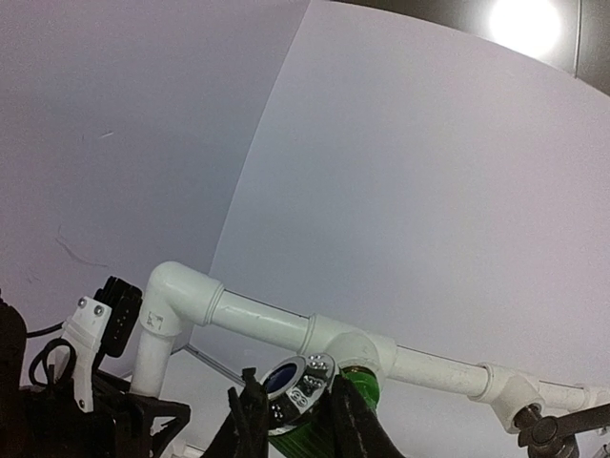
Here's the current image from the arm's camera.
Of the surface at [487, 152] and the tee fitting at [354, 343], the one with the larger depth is the surface at [487, 152].
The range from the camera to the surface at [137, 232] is 511 mm.
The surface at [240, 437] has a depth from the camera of 62 mm.
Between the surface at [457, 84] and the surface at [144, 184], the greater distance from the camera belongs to the surface at [457, 84].
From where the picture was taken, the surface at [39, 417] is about 127 mm away.
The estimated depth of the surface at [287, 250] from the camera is 702 mm.
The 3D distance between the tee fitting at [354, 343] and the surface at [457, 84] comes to 617 mm.
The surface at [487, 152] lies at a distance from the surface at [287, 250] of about 466 mm.
